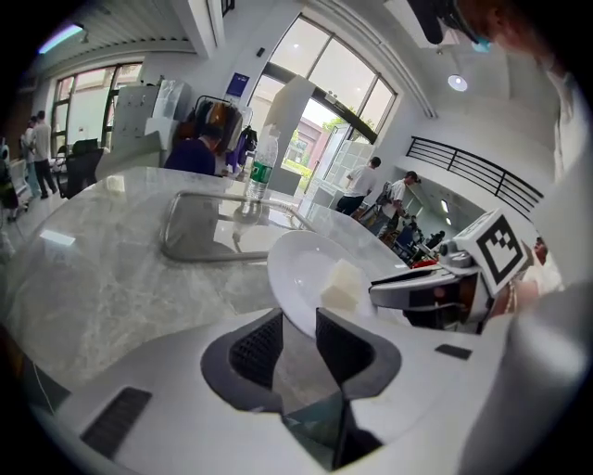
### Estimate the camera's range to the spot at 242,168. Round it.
About 2.6 m

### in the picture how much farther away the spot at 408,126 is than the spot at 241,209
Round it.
About 2.7 m

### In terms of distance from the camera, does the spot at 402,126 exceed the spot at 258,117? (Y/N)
Y

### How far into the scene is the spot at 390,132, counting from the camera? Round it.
About 3.1 m

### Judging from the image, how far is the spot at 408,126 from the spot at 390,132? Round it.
About 0.9 m

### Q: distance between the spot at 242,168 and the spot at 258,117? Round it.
About 1.3 m

